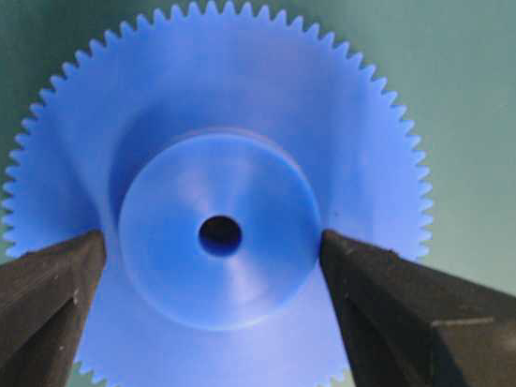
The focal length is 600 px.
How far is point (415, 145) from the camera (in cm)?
17.3
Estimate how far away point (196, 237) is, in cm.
15.6
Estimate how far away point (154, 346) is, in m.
0.172
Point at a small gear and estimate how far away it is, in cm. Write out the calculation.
Location: (216, 211)
Endpoints: (93, 380), (322, 38)
Apparent size = √((322 − 93)² + (380 − 38)²) = 412 px
Real size ≈ 11.5 cm
Distance from the camera = focal length × real size / apparent size = 600 × 11.5 / 412 = 16.7 cm
